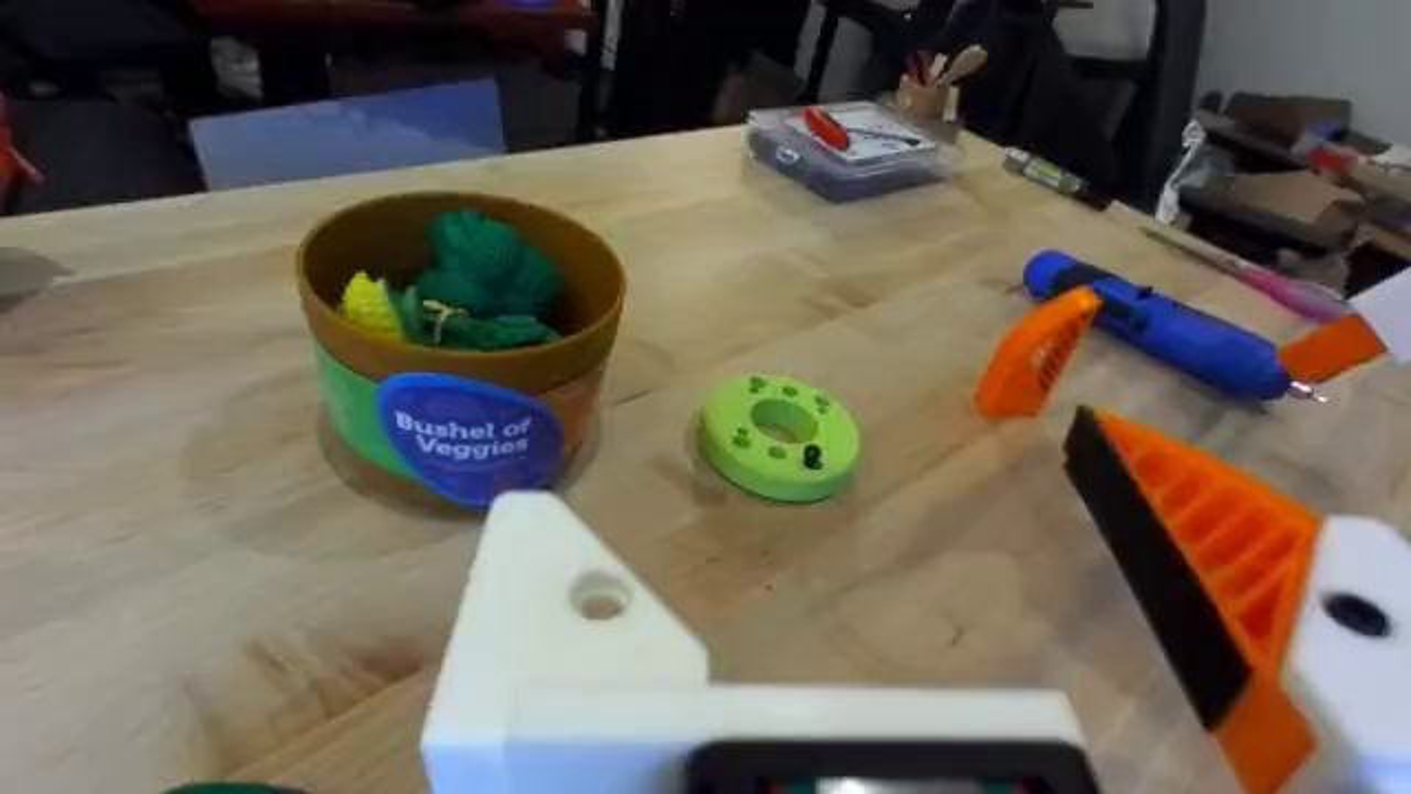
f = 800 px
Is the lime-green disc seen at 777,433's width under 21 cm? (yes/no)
yes
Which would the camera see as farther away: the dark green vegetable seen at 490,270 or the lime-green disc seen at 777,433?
lime-green disc
